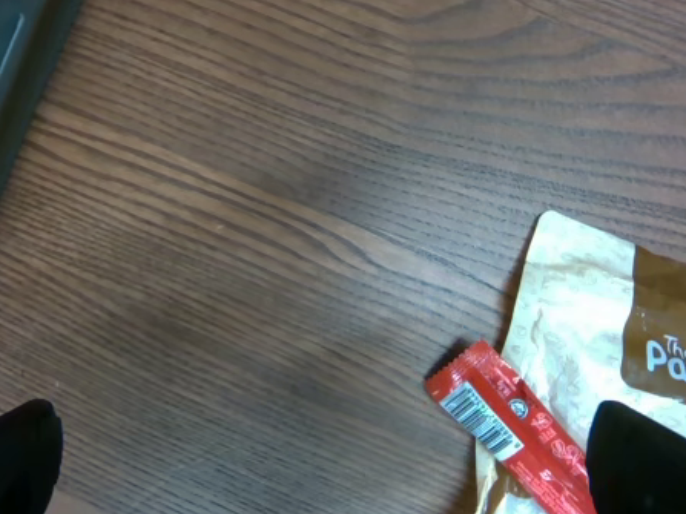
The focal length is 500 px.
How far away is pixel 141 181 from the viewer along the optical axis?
22.3 centimetres

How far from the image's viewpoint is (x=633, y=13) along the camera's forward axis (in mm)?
234

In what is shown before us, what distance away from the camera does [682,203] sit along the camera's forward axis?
229 millimetres

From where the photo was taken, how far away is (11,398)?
21.7 cm

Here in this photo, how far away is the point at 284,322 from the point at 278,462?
61mm

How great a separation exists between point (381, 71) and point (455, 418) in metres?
0.157

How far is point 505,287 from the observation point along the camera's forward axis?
22.5cm

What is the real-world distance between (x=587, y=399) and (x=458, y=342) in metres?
0.054

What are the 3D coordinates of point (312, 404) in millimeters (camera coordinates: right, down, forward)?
(-14, 65, 220)

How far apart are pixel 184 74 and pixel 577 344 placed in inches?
8.17

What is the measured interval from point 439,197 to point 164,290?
0.428 feet

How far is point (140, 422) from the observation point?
0.218 metres

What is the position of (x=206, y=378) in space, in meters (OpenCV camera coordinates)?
(-0.061, 0.054, 0.219)

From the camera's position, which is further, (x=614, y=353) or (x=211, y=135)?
(x=211, y=135)

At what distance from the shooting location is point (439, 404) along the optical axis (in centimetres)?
22.1

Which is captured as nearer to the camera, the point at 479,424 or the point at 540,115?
the point at 479,424

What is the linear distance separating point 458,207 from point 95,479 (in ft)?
0.663

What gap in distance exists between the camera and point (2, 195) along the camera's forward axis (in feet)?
0.723

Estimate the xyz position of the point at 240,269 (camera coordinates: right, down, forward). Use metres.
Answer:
(-0.046, 0.005, 0.222)

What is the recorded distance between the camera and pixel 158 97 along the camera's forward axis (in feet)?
0.739
